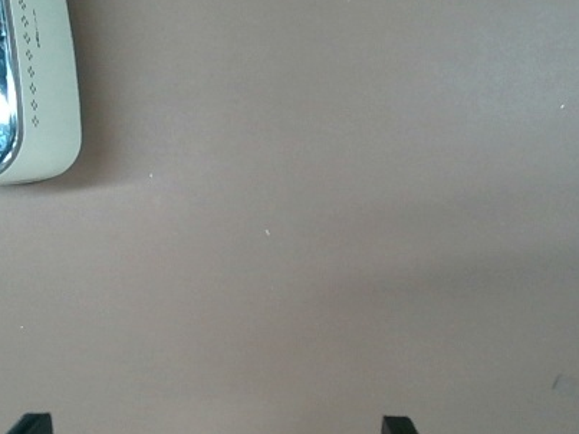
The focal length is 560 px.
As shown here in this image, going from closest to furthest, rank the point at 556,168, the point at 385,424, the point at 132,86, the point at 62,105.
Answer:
the point at 385,424 < the point at 62,105 < the point at 132,86 < the point at 556,168

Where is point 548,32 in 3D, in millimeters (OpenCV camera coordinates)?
(270, -193, 608)

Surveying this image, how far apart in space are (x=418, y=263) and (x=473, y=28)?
25.5 cm

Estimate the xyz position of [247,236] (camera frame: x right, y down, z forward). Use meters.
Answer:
(-0.046, 0.021, 0.608)

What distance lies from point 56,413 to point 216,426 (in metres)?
0.185

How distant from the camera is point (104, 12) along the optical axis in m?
0.575

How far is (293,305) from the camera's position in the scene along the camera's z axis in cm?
61.9

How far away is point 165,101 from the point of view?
589 mm

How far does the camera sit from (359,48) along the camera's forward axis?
23.50 inches

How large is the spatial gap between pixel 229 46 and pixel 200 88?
53mm

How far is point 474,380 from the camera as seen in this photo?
642mm

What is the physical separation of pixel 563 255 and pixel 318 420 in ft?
1.085

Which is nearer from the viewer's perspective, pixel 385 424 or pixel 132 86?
pixel 385 424

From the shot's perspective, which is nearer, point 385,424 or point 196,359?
point 385,424

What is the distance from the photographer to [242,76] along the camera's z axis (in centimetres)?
59.1

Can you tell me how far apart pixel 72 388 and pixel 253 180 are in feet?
1.033

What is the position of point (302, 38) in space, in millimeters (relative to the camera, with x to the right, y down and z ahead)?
(12, -187, 592)

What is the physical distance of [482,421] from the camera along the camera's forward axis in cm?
64.7

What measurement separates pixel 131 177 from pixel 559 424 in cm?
56.3

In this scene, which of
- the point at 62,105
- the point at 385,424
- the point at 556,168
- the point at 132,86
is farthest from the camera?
the point at 556,168

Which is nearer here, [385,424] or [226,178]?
[385,424]

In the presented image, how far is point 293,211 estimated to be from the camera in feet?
1.997

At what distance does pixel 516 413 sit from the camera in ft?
2.128
